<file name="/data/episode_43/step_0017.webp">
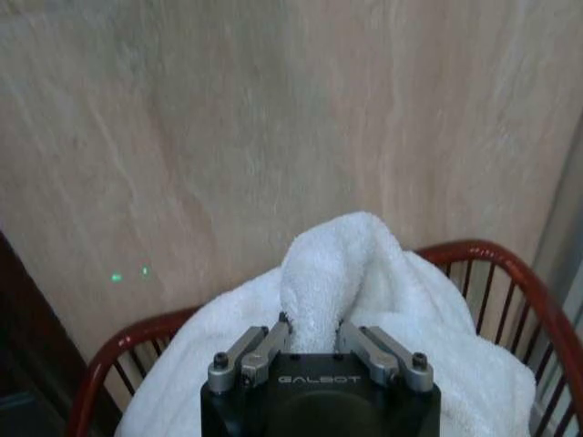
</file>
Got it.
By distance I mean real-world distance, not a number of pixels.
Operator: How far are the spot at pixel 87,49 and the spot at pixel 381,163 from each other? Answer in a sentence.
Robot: The segment joining the spot at pixel 87,49 and the spot at pixel 381,163 has a length of 23 cm.
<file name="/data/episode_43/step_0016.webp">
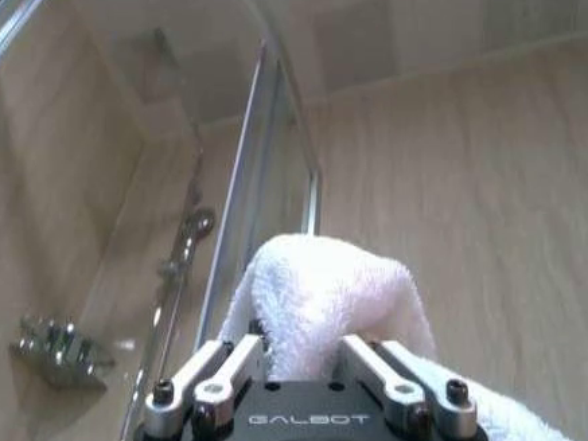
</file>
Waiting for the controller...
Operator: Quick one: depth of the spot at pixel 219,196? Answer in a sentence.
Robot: The spot at pixel 219,196 sits 171 cm from the camera.
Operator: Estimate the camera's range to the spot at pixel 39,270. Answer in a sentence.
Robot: The spot at pixel 39,270 sits 144 cm from the camera.
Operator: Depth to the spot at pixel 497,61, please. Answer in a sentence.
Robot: The spot at pixel 497,61 lies at roughly 169 cm from the camera.
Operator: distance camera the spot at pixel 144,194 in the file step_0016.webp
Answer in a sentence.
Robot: The spot at pixel 144,194 in the file step_0016.webp is at a depth of 188 cm.
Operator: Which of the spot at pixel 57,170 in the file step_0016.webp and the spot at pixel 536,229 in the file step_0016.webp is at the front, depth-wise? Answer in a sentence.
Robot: From the camera's viewpoint, the closer of the spot at pixel 57,170 in the file step_0016.webp and the spot at pixel 536,229 in the file step_0016.webp is the spot at pixel 536,229 in the file step_0016.webp.
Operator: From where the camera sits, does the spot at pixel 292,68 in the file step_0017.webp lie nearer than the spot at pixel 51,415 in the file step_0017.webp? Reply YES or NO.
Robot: YES
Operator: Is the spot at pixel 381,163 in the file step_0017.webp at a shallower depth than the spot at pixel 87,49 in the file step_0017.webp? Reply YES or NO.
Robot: NO
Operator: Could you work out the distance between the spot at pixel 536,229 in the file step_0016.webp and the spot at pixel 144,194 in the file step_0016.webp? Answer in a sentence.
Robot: Between the spot at pixel 536,229 in the file step_0016.webp and the spot at pixel 144,194 in the file step_0016.webp, the distance is 147 cm.
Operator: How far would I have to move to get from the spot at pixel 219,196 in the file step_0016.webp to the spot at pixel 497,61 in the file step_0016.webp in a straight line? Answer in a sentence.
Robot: The Euclidean distance from the spot at pixel 219,196 in the file step_0016.webp to the spot at pixel 497,61 in the file step_0016.webp measures 114 cm.
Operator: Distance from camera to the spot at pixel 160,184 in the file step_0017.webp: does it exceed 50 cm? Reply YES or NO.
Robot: NO
